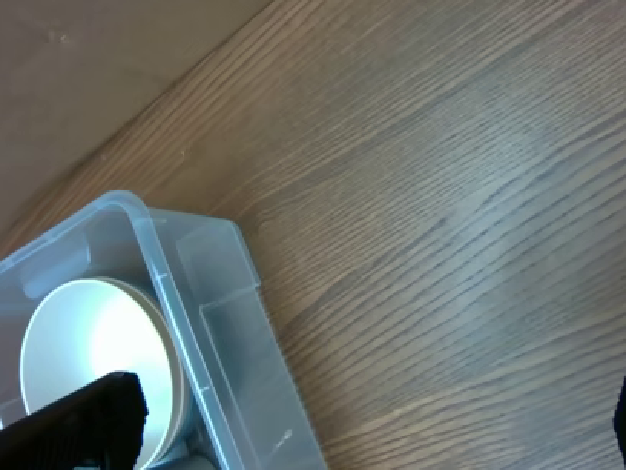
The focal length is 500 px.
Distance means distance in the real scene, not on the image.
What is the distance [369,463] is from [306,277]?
169 mm

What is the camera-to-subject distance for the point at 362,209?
0.426 metres

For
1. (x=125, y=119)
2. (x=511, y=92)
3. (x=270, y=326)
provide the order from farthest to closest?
(x=125, y=119) → (x=270, y=326) → (x=511, y=92)

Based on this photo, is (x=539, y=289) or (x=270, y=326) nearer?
(x=539, y=289)

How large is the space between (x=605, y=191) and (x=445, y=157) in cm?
12.2

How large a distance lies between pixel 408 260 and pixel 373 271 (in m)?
0.033

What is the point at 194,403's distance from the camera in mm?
436

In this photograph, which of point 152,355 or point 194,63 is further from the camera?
point 194,63

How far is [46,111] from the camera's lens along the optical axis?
0.470m

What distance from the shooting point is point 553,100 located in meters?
0.352

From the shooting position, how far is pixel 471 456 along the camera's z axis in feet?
1.280

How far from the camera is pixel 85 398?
0.085m

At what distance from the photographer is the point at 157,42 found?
0.448 meters

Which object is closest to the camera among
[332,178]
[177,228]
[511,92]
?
[511,92]

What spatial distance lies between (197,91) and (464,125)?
0.268 meters

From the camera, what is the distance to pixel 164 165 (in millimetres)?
525

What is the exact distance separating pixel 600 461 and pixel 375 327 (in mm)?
197

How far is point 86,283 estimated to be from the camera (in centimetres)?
43.3

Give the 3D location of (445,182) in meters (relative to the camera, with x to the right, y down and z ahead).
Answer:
(0.108, -0.043, 0.392)

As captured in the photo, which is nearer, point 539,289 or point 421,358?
point 539,289

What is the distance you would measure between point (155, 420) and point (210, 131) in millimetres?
263

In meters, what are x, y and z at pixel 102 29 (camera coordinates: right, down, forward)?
(-0.163, -0.161, 0.405)

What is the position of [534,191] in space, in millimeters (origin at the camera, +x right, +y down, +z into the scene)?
(169, -33, 361)
